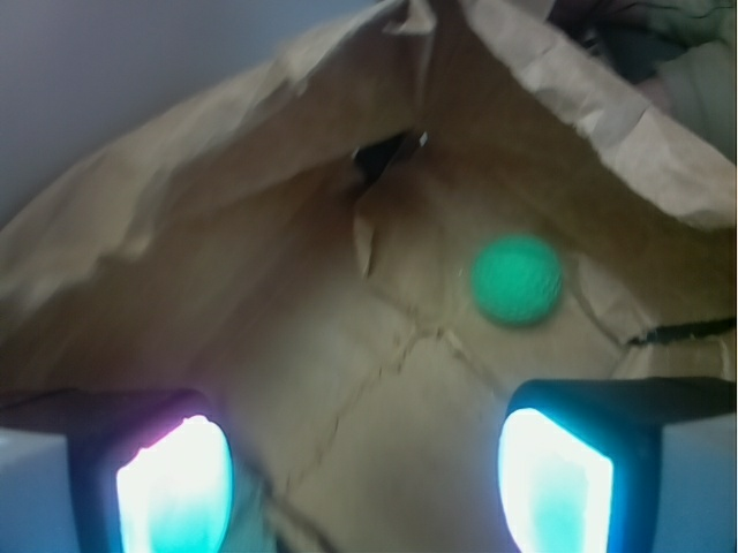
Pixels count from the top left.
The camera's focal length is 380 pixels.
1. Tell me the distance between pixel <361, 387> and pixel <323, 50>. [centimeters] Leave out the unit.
15
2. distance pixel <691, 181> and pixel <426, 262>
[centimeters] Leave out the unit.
12
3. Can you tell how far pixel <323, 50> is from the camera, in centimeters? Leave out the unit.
9
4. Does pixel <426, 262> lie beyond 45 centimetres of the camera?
No
